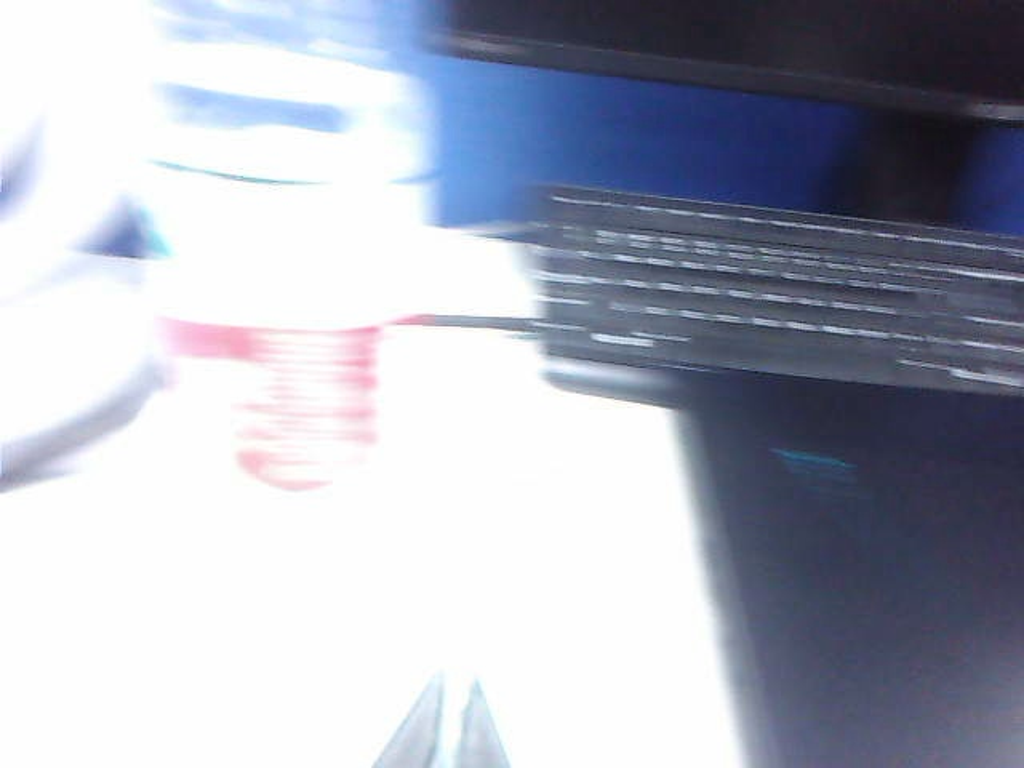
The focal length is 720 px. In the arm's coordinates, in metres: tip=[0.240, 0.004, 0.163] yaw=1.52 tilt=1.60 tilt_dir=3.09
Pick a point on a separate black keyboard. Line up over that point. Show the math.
Separate black keyboard: pixel (652, 280)
Going straight down, the gripper lands: below the picture
Error right in the picture ≈ 0.077 m
Error up in the picture ≈ 0.300 m
Picture right, in the arm's axes = (cos(yaw), sin(yaw)) = (cos(1.52), sin(1.52)) = (0.051, 0.999)
Picture up, in the arm's axes = (-sin(yaw), cos(yaw)) = (-0.999, 0.051)
Move = error right · picture right + error up · picture up = 0.077 · (0.051, 0.999) + 0.300 · (-0.999, 0.051) = (-0.296, 0.092) m
Target = tip + move = (0.240, 0.004) + (-0.296, 0.092) = (-0.056, 0.096) m
Length of the move = √((-0.296)² + 0.092²) = 0.310 m
Lined up to begin with (within 0.02 m)? 0.310 ≥ 0.02, so no
